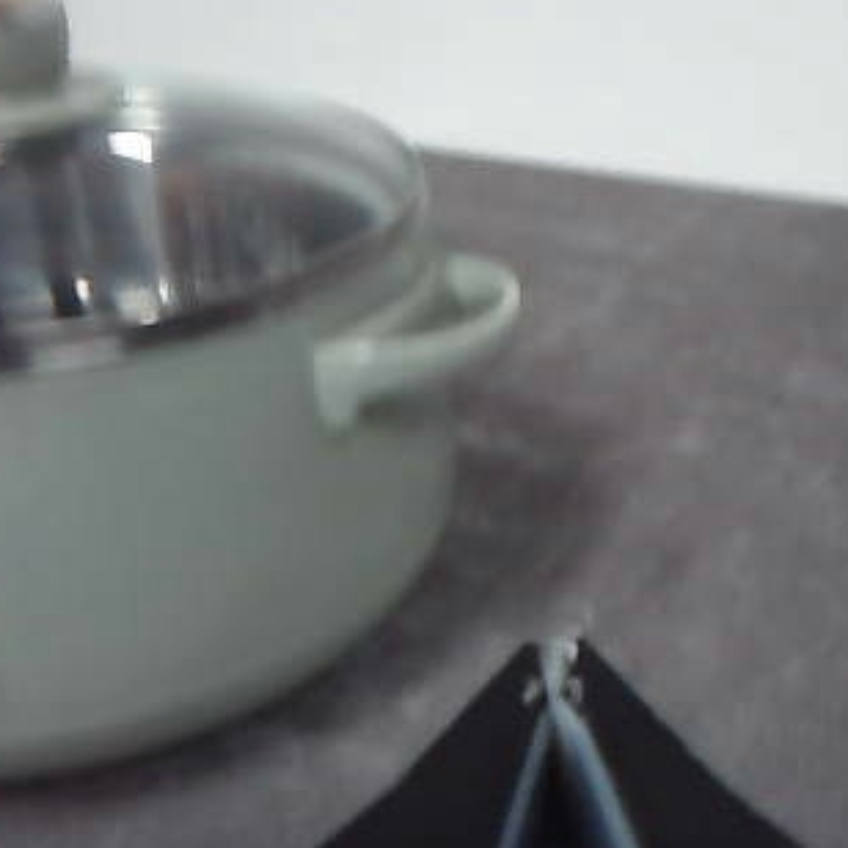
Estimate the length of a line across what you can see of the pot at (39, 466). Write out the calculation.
Real span ≈ 19.5 cm
Edge pixels: (88, 67), (88, 764)
Apparent span = 764 − 67 = 697 px
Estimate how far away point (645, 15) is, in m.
0.793
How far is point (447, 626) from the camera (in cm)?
40.7
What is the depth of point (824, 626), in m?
0.407
